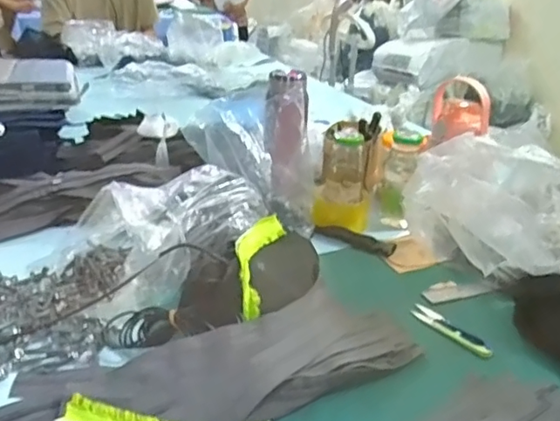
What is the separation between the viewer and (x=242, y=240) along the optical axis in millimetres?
707

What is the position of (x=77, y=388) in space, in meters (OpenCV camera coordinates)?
(-0.194, 0.170, 0.533)

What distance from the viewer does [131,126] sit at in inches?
44.05

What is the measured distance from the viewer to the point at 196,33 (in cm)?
192.8

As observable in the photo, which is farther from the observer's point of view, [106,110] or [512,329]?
[106,110]

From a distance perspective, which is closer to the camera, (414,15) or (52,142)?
(52,142)

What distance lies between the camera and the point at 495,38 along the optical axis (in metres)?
2.511

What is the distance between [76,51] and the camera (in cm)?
202.7

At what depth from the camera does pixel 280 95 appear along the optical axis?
952mm

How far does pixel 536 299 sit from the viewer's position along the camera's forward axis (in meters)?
0.710

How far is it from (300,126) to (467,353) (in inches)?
18.12

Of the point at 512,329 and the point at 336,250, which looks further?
the point at 336,250

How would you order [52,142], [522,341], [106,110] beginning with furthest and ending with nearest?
1. [106,110]
2. [52,142]
3. [522,341]

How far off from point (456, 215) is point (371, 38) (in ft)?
6.412

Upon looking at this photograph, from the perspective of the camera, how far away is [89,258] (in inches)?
30.46

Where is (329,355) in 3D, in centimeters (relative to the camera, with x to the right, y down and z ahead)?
(5.4, 15.8, 60.6)

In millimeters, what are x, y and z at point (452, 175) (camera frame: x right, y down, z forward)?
(218, -44, 702)

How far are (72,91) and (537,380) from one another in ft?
3.777

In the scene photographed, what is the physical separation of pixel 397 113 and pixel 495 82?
147.8 centimetres

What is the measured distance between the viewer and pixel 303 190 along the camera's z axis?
0.970 m

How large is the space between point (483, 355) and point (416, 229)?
20.7 cm

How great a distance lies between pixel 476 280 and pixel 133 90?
1.190 meters

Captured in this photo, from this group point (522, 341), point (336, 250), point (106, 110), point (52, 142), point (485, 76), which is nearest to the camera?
point (522, 341)
